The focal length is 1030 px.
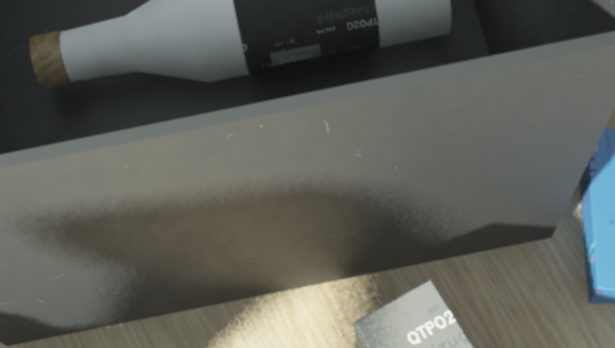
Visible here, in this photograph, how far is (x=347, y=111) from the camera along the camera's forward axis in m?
0.36

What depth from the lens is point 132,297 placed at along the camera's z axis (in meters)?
0.52

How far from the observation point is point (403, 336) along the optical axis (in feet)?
1.49

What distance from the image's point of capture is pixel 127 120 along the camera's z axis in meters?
0.60

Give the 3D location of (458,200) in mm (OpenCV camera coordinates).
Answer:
(69, 12, 473)

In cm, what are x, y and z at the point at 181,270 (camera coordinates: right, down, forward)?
(-6.0, 4.6, 49.1)

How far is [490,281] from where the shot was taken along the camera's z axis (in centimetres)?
55.1

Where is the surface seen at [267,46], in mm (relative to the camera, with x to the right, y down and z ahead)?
(-22, -69, 560)

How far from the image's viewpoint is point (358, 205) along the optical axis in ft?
1.49

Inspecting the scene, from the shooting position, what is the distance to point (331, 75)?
1.967 feet

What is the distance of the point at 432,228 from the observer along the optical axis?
0.51 m

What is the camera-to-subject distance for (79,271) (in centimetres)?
46.5
